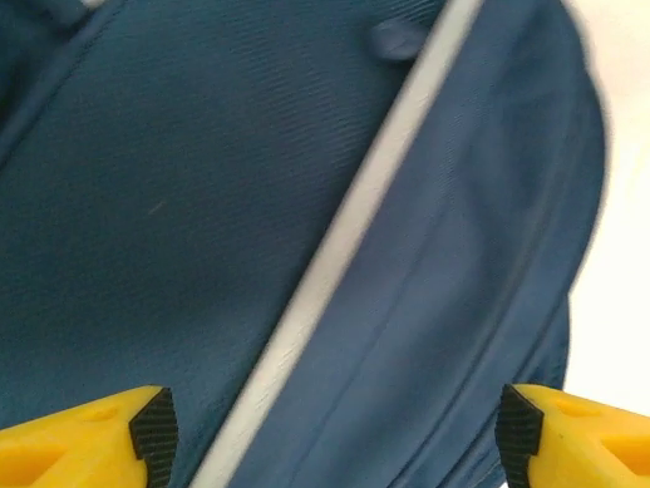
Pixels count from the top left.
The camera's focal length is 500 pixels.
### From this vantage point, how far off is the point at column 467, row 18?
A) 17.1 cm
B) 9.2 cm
A

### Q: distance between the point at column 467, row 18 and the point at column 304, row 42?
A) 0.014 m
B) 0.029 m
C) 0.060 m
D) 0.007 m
C

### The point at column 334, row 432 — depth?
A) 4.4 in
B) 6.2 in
B

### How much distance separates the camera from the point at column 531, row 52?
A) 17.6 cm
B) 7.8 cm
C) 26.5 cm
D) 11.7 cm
A

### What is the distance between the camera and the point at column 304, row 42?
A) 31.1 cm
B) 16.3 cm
B

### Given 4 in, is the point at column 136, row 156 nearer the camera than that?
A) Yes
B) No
B

